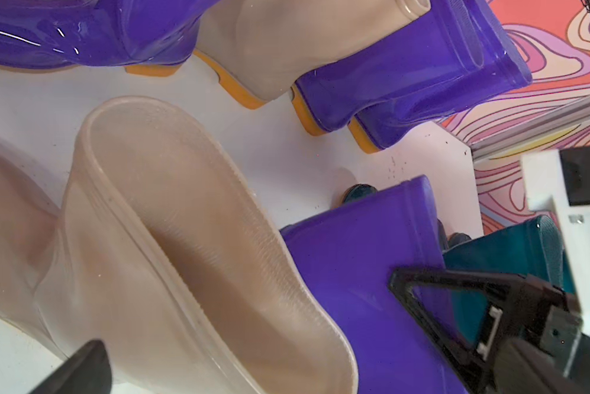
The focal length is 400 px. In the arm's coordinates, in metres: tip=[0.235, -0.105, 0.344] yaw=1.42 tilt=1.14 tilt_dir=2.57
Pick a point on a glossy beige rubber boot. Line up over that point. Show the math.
Glossy beige rubber boot: at (160, 267)
Spot straight below the gripper: (23, 372)
Gap right in the image: about -0.012 m (as if seen from straight overhead; perspective puts the point's pixel right of the landing spot)
Gap up in the image: about 0.031 m
Image right, in the arm's axes = (cos(yaw), sin(yaw)) = (cos(1.42), sin(1.42)) = (0.150, 0.989)
Image up, in the arm's axes = (-sin(yaw), cos(yaw)) = (-0.989, 0.150)
Move = gap right * image right + gap up * image up = -0.012 * (0.150, 0.989) + 0.031 * (-0.989, 0.150) = (-0.032, -0.007) m
Target = tip + move = (0.235, -0.105) + (-0.032, -0.007) = (0.203, -0.112) m
Distance to move = sqrt((-0.032)^2 + (-0.007)^2) = 0.033 m
Lined up before moving (within 0.02 m)? 0.033 >= 0.02, so no
